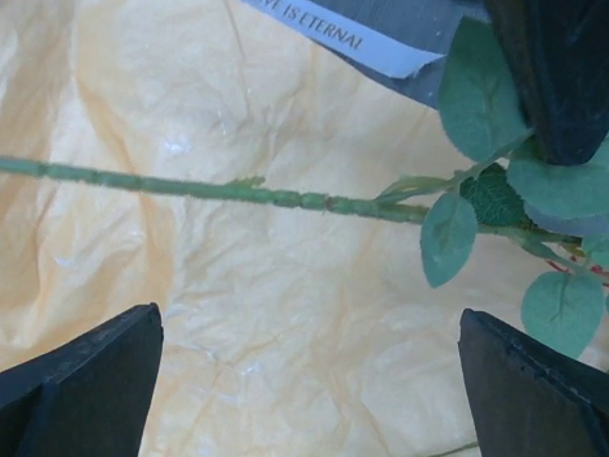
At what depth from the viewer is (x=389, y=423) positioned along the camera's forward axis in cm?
31.9

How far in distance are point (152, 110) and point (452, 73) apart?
0.25m

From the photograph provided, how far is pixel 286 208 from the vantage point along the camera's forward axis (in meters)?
0.37

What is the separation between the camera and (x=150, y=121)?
14.62 inches

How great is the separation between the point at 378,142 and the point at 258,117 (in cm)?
8.0

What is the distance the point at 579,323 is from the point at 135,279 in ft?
0.95

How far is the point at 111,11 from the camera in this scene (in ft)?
1.25

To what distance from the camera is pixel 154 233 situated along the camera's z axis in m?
0.37

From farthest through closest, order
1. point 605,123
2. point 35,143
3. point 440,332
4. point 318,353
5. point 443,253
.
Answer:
point 35,143 > point 318,353 > point 440,332 > point 443,253 > point 605,123

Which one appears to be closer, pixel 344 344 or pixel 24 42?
pixel 344 344

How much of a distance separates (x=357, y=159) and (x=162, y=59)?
0.475 feet

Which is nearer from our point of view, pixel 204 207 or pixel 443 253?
pixel 443 253

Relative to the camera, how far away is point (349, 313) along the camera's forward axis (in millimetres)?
347

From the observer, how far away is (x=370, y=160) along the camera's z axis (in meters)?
0.36

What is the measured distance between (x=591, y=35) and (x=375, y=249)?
228 millimetres

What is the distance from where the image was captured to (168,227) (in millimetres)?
365

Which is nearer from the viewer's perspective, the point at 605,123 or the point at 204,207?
the point at 605,123

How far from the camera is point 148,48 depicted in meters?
0.38

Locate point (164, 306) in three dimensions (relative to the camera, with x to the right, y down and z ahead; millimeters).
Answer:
(-91, 51, 369)

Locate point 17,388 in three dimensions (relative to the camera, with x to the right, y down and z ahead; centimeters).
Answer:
(-4.5, 2.5, 8.8)

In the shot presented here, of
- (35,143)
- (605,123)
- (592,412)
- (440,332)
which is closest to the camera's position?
(592,412)

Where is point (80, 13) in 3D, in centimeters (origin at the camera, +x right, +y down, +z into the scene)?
(-14.9, -14.3, 38.2)

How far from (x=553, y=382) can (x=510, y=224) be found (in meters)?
0.10
